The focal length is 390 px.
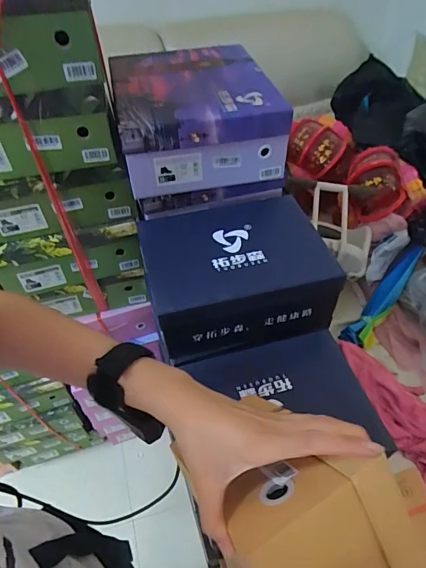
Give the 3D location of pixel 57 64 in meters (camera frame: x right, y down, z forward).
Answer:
(-0.200, -0.280, 0.546)

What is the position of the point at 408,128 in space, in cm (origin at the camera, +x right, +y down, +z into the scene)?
(61.1, -47.7, 126.6)

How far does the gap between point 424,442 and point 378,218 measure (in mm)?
734

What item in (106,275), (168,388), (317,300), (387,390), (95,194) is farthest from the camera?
(387,390)

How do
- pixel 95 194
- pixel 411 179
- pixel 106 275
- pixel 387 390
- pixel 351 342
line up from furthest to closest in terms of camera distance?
pixel 411 179, pixel 351 342, pixel 387 390, pixel 106 275, pixel 95 194

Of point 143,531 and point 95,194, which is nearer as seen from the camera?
point 95,194

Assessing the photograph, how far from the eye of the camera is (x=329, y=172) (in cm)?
145.7

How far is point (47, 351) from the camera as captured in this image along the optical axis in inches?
13.36

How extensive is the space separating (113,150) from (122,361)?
445mm

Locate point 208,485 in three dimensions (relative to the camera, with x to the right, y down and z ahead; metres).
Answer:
(-0.003, 0.146, 0.267)

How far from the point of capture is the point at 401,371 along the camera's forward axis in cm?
105.9

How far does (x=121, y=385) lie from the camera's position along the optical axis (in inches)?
12.06

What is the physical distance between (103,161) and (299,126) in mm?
1038

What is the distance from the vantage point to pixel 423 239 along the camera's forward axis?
1171 mm

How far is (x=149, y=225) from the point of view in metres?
0.725

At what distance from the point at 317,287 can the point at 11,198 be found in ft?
1.691

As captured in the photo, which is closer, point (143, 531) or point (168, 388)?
point (168, 388)

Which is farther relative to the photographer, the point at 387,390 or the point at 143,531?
the point at 143,531

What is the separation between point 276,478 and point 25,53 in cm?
57.0

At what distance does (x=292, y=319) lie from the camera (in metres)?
0.640

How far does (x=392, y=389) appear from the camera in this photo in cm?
92.1

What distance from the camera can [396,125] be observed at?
4.526 ft

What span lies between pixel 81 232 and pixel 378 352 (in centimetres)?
87.0
